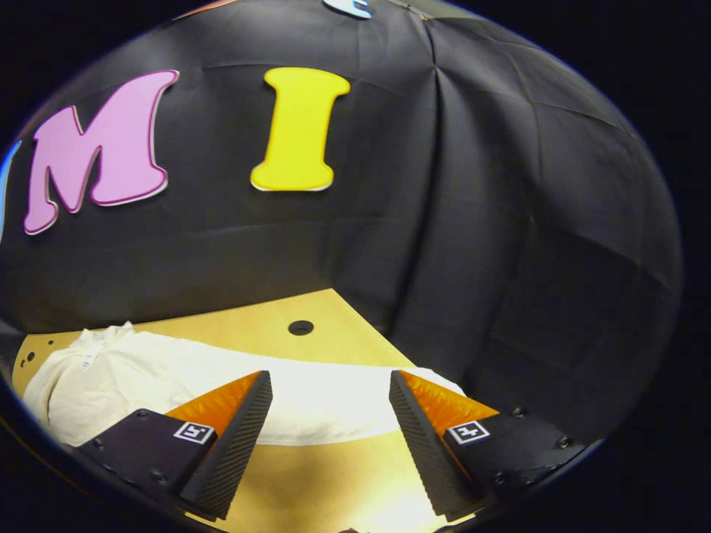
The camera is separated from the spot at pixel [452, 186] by 50 cm.
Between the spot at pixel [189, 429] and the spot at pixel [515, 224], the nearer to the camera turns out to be the spot at pixel [189, 429].
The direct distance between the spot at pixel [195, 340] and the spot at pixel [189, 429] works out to 39 cm.
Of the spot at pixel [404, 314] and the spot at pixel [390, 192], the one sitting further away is the spot at pixel [404, 314].
